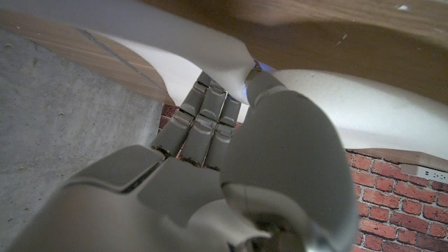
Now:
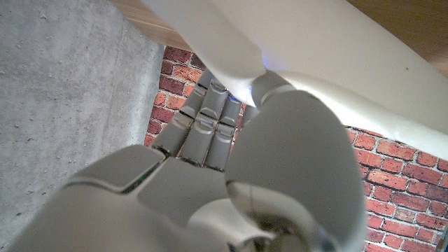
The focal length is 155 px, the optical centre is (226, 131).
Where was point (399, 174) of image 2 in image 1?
[387, 223]
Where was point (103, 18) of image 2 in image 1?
[109, 97]
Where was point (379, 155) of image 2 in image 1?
[366, 203]
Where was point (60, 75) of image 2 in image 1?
[69, 154]
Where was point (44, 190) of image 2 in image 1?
out of view
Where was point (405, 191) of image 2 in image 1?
[395, 240]
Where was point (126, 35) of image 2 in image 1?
[129, 102]
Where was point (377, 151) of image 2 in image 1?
[363, 199]
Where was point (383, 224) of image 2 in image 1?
out of view
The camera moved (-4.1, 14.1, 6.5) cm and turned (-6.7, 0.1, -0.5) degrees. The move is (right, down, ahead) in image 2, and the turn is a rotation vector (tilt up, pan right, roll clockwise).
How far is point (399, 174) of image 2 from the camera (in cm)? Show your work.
Match in image 1: (387, 223)
Lens distortion: small, but non-square pixels can throw off triangulation
Depth by eye ≈ 75.3 cm
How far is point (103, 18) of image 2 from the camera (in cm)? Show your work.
Match in image 1: (109, 97)
Lens distortion: small, but non-square pixels can throw off triangulation
Depth by eye ≈ 48.8 cm
